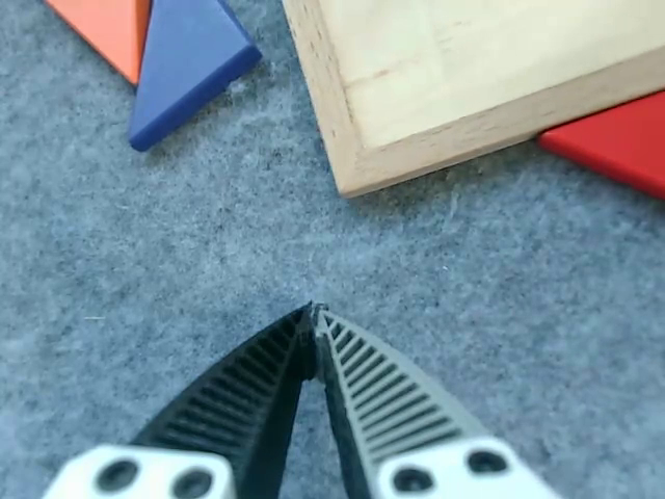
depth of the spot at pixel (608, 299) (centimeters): 12.0
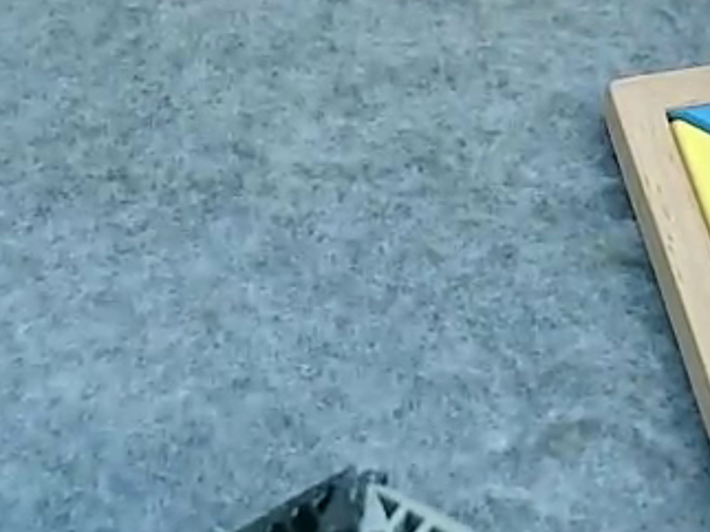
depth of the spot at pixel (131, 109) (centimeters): 21.3
